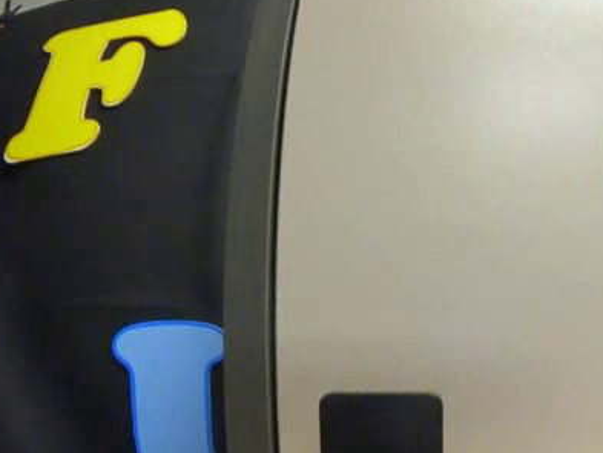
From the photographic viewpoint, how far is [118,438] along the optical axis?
0.527 m

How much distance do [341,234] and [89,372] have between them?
21.15 inches

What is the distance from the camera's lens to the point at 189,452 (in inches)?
19.00

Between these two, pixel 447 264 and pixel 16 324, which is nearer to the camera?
pixel 447 264

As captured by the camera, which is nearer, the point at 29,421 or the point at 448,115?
the point at 448,115

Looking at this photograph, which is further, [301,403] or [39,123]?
[39,123]

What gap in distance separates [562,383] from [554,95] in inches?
4.45

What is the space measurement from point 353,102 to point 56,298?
23.14 inches

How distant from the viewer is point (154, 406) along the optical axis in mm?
512

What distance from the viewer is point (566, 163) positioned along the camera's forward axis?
0.489 feet

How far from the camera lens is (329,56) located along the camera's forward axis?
7.02 inches

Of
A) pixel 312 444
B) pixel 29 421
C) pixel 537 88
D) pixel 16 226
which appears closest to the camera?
pixel 312 444

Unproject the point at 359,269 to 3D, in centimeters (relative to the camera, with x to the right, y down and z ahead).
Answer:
(1.8, 1.5, 15.1)

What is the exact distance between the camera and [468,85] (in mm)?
163

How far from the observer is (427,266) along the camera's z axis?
0.481 ft

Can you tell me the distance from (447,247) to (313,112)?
0.070 metres

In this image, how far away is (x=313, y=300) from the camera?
15.0cm

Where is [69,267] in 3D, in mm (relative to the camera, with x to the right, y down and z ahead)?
(-316, 44, 636)

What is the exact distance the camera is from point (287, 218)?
6.29 inches

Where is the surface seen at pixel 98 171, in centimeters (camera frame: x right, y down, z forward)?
(-29.3, -10.6, 69.1)

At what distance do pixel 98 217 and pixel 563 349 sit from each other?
64.2 centimetres

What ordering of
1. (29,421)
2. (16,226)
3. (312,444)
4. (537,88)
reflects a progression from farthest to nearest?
(16,226)
(29,421)
(537,88)
(312,444)

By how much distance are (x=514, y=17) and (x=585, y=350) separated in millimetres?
146
